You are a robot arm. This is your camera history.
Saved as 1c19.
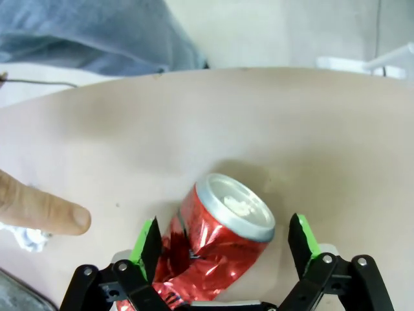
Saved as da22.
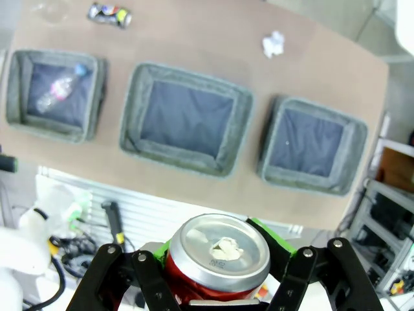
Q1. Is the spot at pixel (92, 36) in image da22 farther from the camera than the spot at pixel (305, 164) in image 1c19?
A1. yep

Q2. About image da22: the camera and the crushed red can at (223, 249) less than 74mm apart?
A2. nope

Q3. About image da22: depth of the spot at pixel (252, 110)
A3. 539mm

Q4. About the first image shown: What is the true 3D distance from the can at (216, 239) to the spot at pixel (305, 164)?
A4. 71mm

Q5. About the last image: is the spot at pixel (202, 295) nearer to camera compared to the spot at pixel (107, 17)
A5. yep

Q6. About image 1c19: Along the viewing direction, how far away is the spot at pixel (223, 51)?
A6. 970mm

